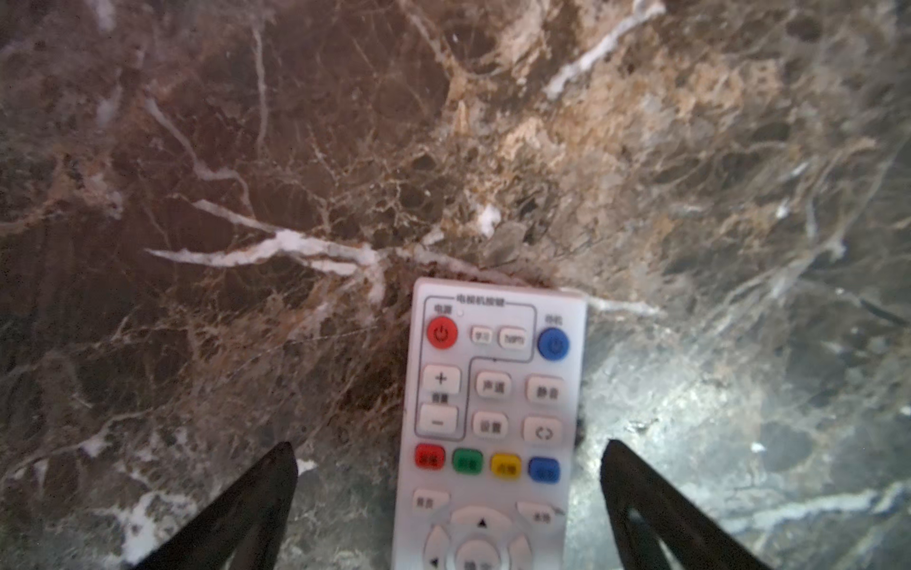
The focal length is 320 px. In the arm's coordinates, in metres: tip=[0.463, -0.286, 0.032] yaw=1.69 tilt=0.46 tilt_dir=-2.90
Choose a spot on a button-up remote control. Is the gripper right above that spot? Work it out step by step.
Button-up remote control: pixel (492, 394)
Where the gripper would land: (443, 459)
Gap right in the picture ≈ 0.013 m
Gap up in the picture ≈ 0.020 m
Picture right, in the arm's axes = (cos(yaw), sin(yaw)) = (cos(1.69), sin(1.69)) = (-0.119, 0.993)
Picture up, in the arm's axes = (-sin(yaw), cos(yaw)) = (-0.993, -0.119)
Move = gap right × picture right + gap up × picture up = 0.013 × (-0.119, 0.993) + 0.020 × (-0.993, -0.119) = (-0.021, 0.011) m
New position = tip + move = (0.463, -0.286) + (-0.021, 0.011) = (0.442, -0.275) m
Distance to move = √((-0.021)² + 0.011²) = 0.024 m
Lined up (within 0.02 m)? 0.024 ≥ 0.02, so no
